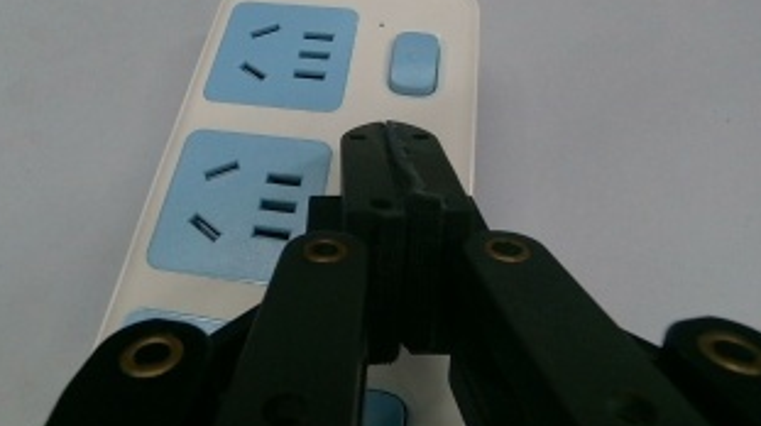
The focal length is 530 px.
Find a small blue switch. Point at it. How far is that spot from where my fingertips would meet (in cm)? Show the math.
Where the fingertips would meet: pixel (393, 201), depth: about 11.4 cm
Small blue switch: pixel (412, 64), depth: about 12.7 cm
Forward = object depth - fingertip depth = 12.7 - 11.4 = 1.3 cm
Right of the fingertips: about 0.6 cm
Down from the fingertips: about -3.2 cm
Distance = sqrt(forward^2 + right^2 + down^2) = sqrt(1.3^2 + 0.6^2 + (-3.2)^2) = 3.5 cm
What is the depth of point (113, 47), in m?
0.178
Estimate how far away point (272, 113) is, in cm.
12.4
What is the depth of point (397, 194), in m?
0.081
